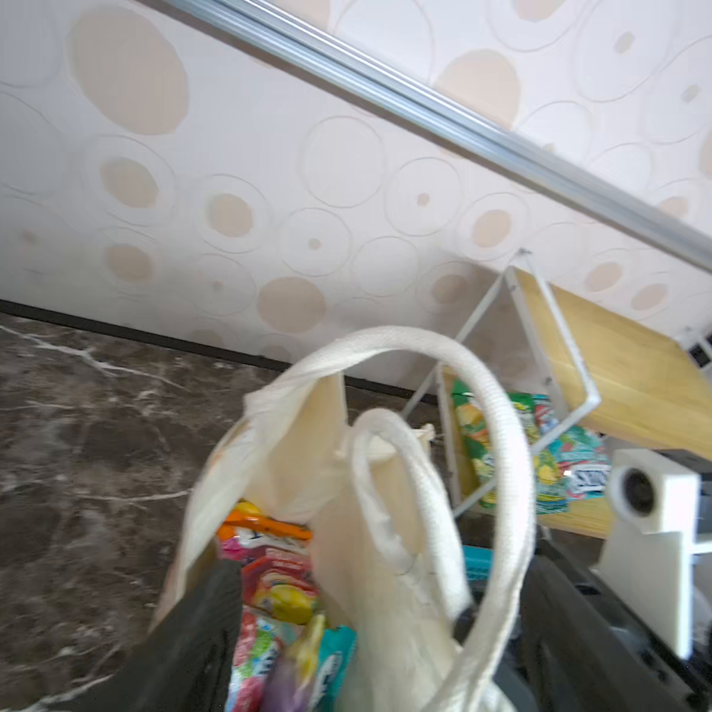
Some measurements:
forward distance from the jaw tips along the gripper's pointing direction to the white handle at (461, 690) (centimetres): 2.1
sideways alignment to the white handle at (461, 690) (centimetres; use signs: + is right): +3.3
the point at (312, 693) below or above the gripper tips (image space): below
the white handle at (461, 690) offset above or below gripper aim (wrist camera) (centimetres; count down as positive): +8.8
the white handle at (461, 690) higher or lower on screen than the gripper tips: lower
